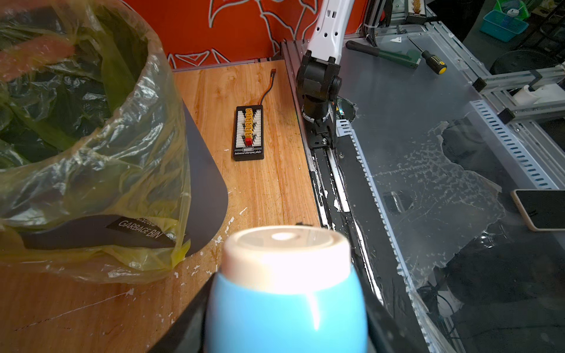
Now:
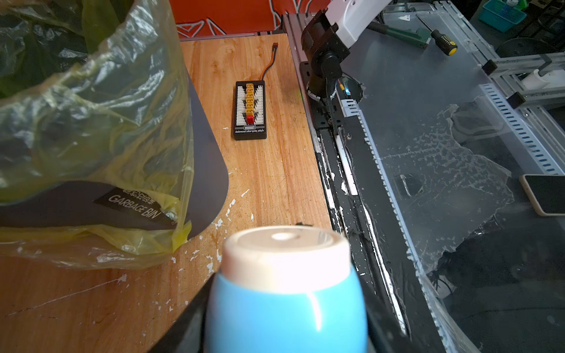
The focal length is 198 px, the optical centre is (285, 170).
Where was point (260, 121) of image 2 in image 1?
[258, 143]
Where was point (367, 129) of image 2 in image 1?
[360, 148]
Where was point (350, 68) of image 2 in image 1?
[344, 90]
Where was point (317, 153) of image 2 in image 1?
[311, 172]
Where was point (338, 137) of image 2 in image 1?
[331, 156]
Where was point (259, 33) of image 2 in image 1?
[259, 60]
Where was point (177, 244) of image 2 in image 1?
[175, 261]
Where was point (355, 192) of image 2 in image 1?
[347, 209]
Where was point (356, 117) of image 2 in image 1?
[348, 137]
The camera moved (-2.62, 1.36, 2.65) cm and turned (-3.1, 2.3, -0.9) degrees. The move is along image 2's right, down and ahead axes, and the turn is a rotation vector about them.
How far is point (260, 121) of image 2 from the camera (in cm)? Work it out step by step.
Match in image 1: (258, 143)
Lens distortion: small
Without the rotation = (258, 143) rotated by (3.1, -2.3, 0.9) degrees = (250, 131)
Parallax in x = 250 − 260 = -10 px
Pixels from centre = 250 − 285 = -35 px
Depth = (focal length × move right − pixels from centre × move ahead) ÷ parallax = (198 × (-2.62) − (-35) × 2.65) ÷ (-10) = (-518.76 − (-92.75)) ÷ (-10) = -426.01 ÷ (-10) = 42.6 cm
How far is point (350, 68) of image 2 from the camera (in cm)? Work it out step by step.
Match in image 1: (344, 90)
Lens distortion: small, but non-square pixels can throw off triangulation
Depth ≈ 51.6 cm
